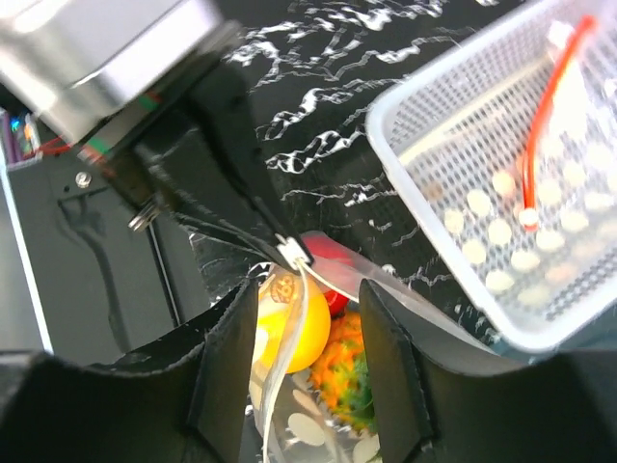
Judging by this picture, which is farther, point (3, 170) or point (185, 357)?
point (3, 170)

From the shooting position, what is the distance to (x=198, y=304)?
40.2 cm

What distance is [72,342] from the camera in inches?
14.98

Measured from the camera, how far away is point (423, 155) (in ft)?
1.427

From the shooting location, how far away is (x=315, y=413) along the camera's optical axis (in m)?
0.318

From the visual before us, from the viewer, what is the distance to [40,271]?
38.6 cm

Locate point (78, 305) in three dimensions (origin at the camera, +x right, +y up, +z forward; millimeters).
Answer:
(-241, -72, 386)

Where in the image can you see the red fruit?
[335,300]

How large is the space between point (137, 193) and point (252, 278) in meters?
0.247

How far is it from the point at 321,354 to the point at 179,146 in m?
0.231

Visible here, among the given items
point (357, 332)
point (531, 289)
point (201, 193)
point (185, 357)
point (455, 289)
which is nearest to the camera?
point (185, 357)

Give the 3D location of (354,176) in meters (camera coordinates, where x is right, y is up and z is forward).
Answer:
(0.048, 0.068, 0.433)

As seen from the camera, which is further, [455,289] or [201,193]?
[455,289]

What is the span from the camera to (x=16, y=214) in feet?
1.287

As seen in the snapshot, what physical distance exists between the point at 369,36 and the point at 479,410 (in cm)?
49.0

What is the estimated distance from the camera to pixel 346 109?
1.454 ft

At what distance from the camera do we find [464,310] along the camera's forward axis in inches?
16.70

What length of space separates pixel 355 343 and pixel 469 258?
18.5 cm
